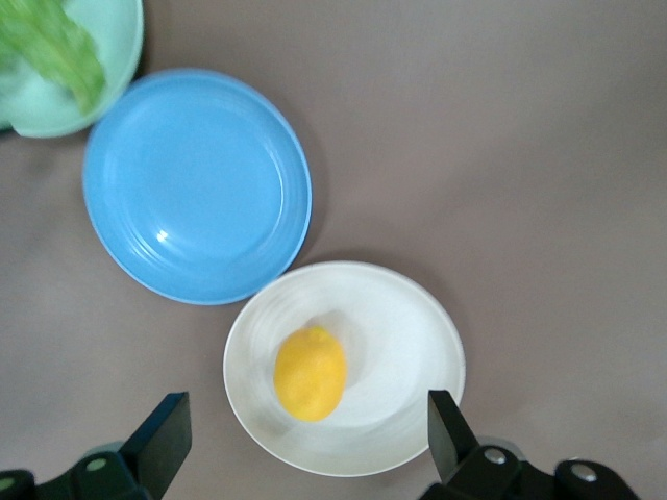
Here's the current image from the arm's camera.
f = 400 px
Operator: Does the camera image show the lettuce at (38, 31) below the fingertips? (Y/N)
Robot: N
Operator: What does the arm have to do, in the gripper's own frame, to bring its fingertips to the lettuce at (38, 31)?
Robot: left by 233 mm, up by 220 mm, forward by 195 mm
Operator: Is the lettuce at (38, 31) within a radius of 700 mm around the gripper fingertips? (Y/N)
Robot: Y
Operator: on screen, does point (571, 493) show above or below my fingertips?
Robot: below
